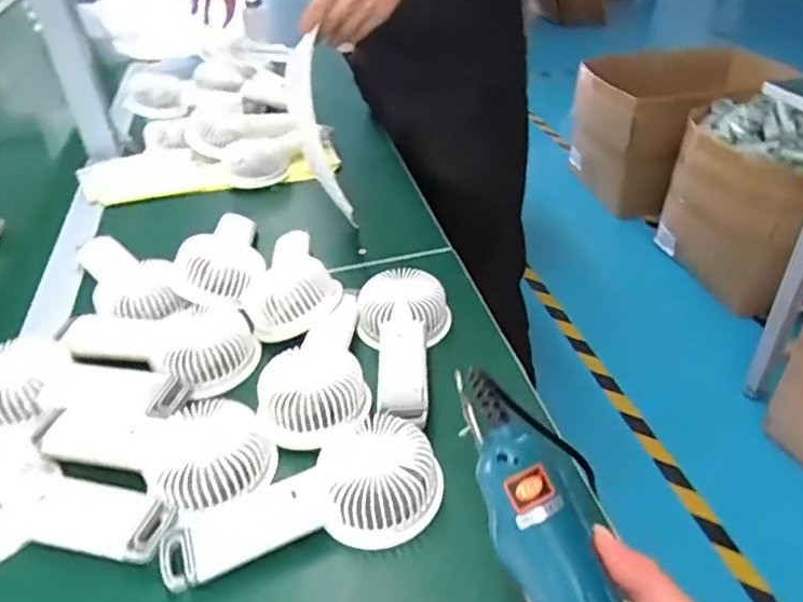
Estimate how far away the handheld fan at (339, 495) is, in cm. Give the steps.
Endpoints: (160, 572), (437, 459)
Real span ≈ 20.4 cm
Apparent span = √((437 - 160)² + (572 - 459)²) = 299 px
Focal length ≈ 600 px
Distance = focal length · real span / apparent span = 600 · 20.4 / 299 = 40.9 cm
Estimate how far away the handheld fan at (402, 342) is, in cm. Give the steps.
Endpoints: (416, 267), (378, 411)
Real span ≈ 13.2 cm
Apparent span = √((416 - 378)² + (411 - 267)²) = 149 px
Distance = focal length · real span / apparent span = 600 · 13.2 / 149 = 53.2 cm
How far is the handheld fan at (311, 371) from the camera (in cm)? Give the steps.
Endpoints: (351, 296), (282, 447)
Real span ≈ 14.5 cm
Apparent span = √((351 - 282)² + (447 - 296)²) = 166 px
Distance = focal length · real span / apparent span = 600 · 14.5 / 166 = 52.4 cm
